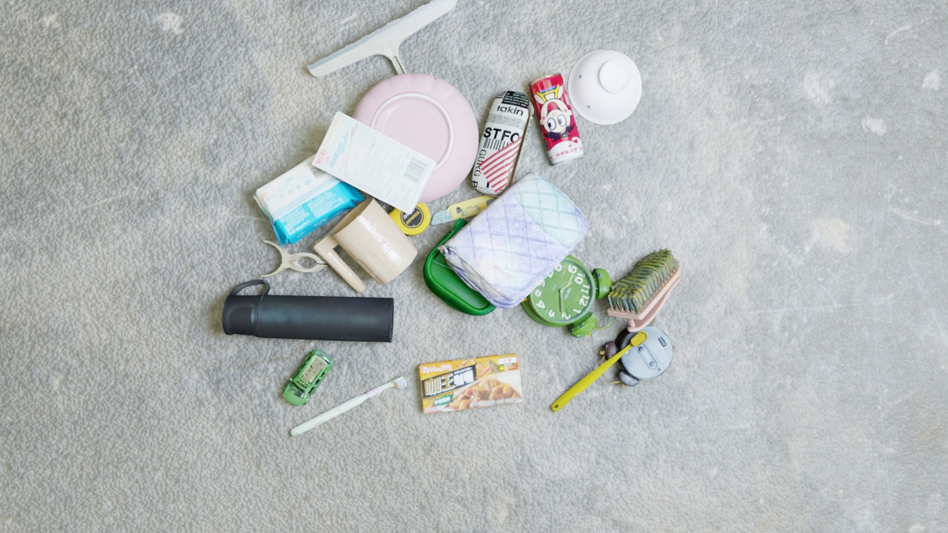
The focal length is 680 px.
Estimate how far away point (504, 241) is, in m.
0.942
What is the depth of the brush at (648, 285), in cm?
103.4
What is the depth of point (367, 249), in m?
0.959
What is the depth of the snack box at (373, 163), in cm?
96.3
